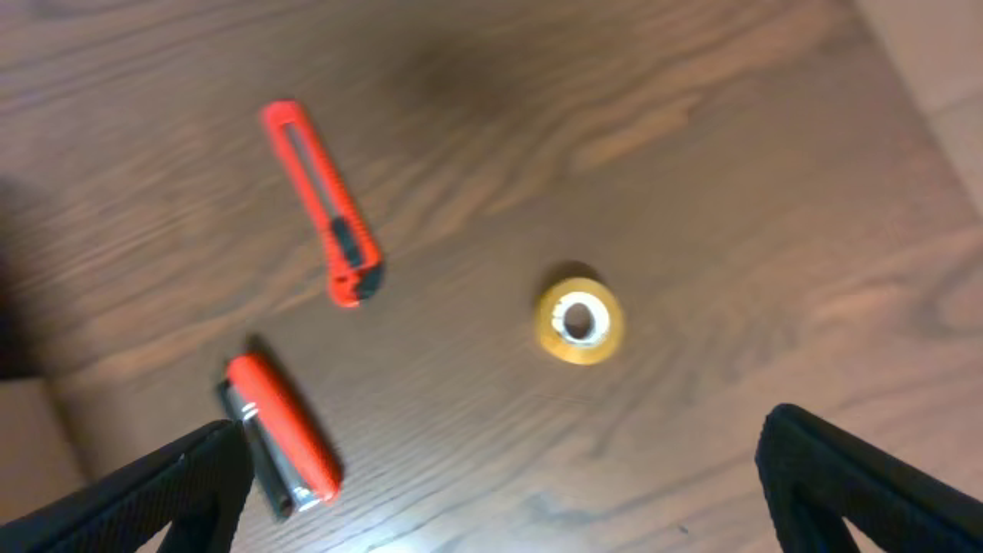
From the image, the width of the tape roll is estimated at 0.057 m.
